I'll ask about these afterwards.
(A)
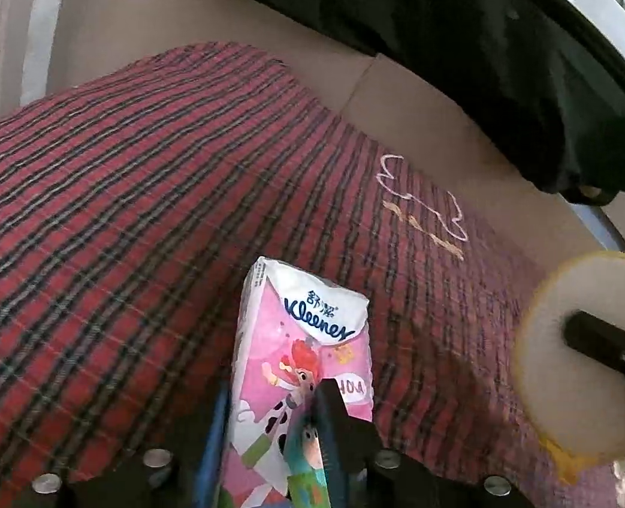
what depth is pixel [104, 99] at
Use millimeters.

approximately 222 millimeters

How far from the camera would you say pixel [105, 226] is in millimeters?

approximately 152 millimeters

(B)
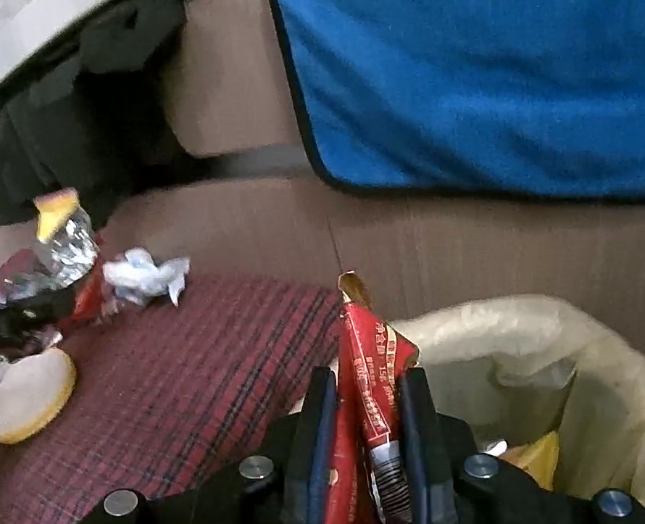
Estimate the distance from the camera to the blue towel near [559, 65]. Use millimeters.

approximately 193 millimeters

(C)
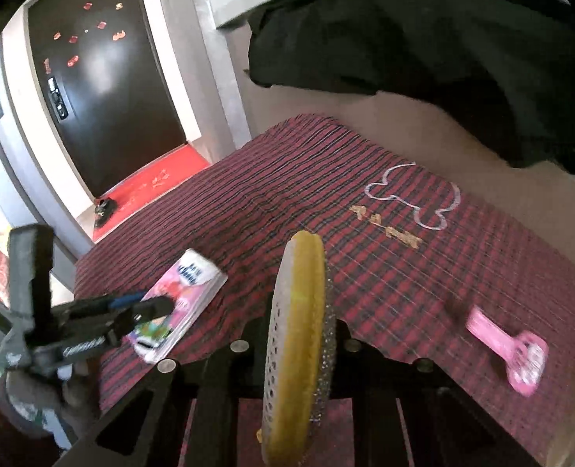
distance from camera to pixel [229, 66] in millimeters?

approximately 575 millimeters

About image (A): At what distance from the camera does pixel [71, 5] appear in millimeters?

approximately 395 millimeters

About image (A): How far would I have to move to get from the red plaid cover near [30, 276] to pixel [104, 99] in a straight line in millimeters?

approximately 167 millimeters

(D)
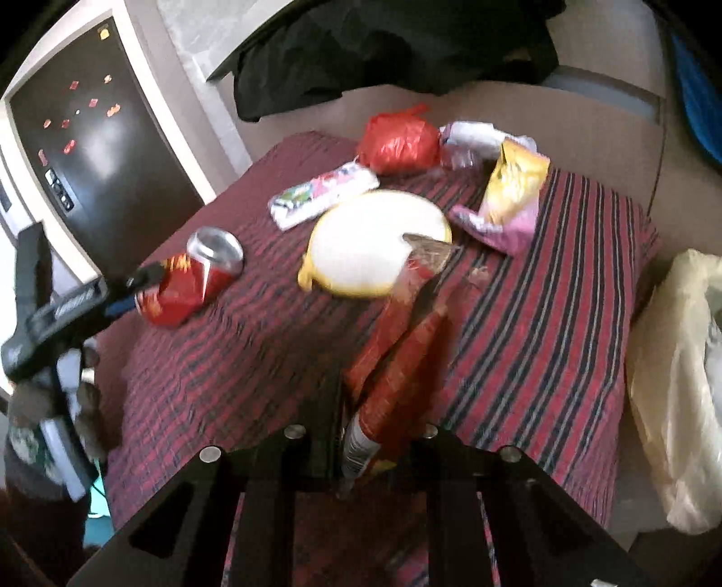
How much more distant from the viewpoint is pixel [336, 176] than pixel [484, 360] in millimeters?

approximately 135 millimeters

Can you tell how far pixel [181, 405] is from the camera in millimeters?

approximately 165 millimeters

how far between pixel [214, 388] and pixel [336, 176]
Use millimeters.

approximately 227 millimeters

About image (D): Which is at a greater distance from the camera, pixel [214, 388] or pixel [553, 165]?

pixel [553, 165]

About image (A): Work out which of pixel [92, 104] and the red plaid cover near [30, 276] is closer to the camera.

the red plaid cover near [30, 276]

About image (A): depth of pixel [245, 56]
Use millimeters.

approximately 353 millimeters

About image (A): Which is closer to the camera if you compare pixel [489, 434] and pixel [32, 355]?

pixel [32, 355]

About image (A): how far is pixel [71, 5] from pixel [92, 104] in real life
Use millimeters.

approximately 416 millimeters

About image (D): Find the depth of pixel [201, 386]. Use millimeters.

approximately 171 millimeters

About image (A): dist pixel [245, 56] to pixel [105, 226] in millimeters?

approximately 286 millimeters

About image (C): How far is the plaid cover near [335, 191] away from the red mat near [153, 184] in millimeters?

approximately 1686 millimeters

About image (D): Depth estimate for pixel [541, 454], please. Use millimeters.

approximately 90 millimeters

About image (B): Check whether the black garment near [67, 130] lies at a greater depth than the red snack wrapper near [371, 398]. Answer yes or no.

yes

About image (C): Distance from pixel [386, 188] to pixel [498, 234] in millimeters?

approximately 153 millimeters

